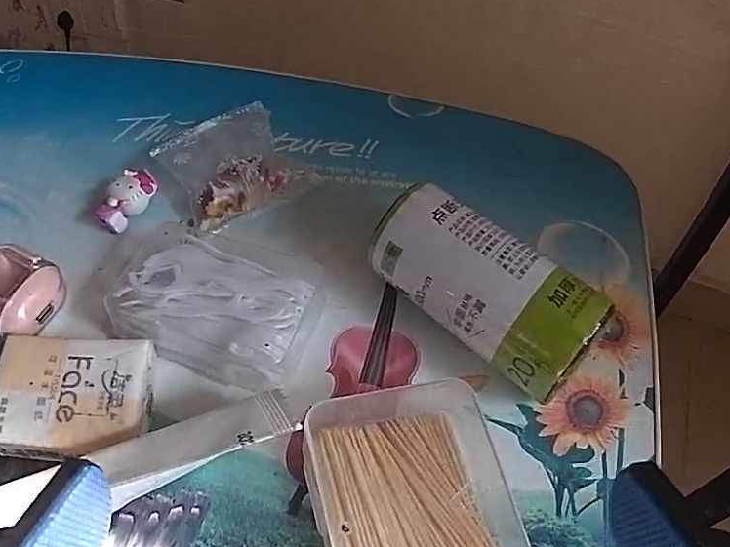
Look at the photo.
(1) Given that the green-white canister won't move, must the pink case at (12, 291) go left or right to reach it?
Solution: right
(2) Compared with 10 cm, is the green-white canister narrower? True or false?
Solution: True
